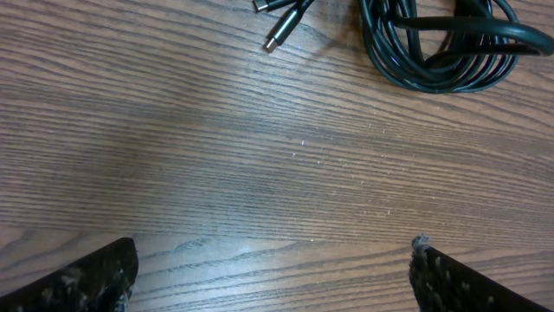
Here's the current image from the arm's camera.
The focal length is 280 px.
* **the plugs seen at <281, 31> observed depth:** 174 mm
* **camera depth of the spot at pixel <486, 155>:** 241 mm
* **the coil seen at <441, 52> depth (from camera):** 191 mm
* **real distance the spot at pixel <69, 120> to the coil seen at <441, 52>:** 246 mm
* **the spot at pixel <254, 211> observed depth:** 210 mm
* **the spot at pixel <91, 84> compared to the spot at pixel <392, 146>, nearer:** the spot at pixel <91, 84>
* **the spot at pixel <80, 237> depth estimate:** 188 mm
